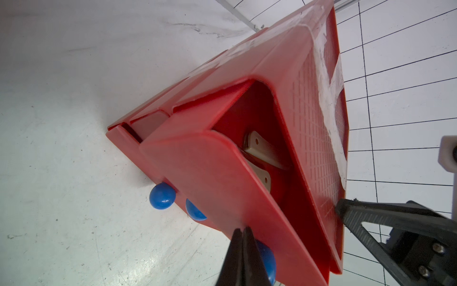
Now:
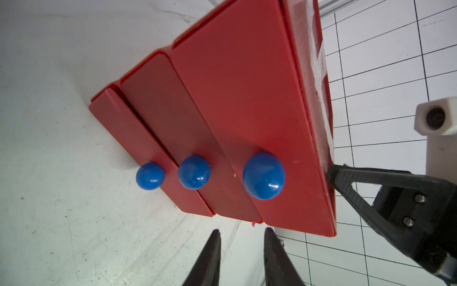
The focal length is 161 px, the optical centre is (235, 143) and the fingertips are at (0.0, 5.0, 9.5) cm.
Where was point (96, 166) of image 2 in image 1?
[116, 186]
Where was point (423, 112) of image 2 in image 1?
[448, 145]
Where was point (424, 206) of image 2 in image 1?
[443, 257]
